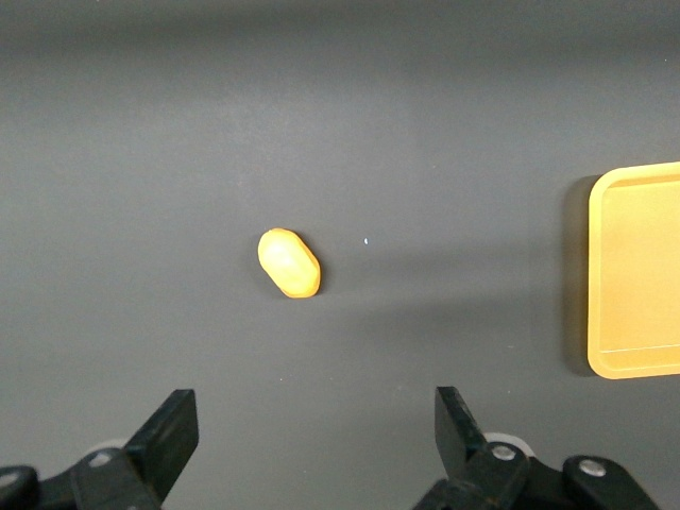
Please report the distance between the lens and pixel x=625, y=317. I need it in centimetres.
About 52.9 centimetres

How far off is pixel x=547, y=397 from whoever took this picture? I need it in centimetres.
About 55.7 centimetres

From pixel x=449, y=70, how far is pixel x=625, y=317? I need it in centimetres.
About 38.5 centimetres

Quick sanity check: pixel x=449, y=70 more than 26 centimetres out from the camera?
Yes

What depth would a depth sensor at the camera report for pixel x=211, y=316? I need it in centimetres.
About 54.2 centimetres

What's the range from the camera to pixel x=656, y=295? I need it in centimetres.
About 52.3 centimetres

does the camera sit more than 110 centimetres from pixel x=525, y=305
No

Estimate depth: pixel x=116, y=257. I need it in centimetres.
About 52.8 centimetres

